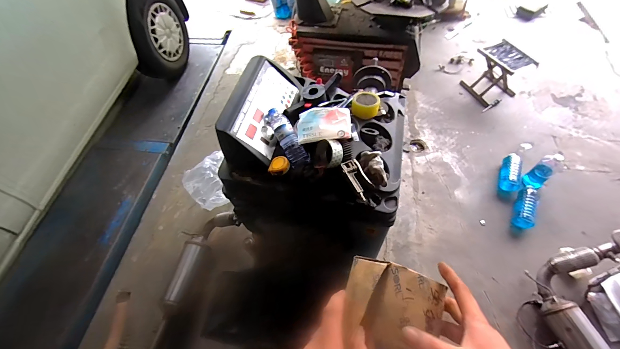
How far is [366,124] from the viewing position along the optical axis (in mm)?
905

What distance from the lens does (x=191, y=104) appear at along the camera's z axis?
217.8cm

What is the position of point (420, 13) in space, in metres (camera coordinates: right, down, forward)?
(0.635, -0.925, 1.570)

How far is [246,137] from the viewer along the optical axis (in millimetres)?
800

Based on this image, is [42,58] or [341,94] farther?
[42,58]

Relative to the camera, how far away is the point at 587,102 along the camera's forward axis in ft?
5.979

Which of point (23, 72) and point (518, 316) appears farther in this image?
point (23, 72)

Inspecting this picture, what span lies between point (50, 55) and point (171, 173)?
84.4 centimetres

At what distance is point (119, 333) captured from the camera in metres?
1.179

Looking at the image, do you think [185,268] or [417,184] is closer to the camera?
[185,268]

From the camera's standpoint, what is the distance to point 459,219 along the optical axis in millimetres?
1440

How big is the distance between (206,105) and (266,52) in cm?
77.9

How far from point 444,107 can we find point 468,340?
1.921m

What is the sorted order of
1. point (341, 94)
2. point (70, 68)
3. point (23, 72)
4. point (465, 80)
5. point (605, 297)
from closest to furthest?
point (341, 94) → point (605, 297) → point (23, 72) → point (70, 68) → point (465, 80)

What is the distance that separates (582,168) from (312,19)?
6.156ft

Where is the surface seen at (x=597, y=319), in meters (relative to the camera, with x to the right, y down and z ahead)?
(1.213, 0.610, 1.151)

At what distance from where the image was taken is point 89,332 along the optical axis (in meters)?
1.246

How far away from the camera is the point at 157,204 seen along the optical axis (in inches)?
64.32

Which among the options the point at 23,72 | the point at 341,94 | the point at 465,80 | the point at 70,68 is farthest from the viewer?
the point at 465,80

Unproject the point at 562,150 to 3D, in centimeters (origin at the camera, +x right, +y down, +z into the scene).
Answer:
(148.2, -14.0, 160.3)

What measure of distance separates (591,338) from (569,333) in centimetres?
6.3

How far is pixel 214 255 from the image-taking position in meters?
1.495

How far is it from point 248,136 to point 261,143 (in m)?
0.046
